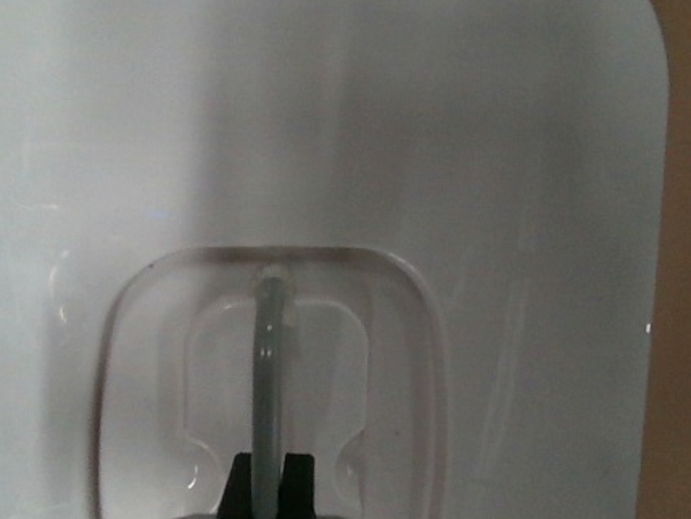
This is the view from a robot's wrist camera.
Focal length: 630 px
For the handle near (269, 365) versus the spot at (89, 502), the deeper object is the spot at (89, 502).
For the spot at (583, 244) versus the spot at (49, 100), closer to the camera is the spot at (49, 100).
The spot at (197, 231) lies at roughly 189mm from the camera.
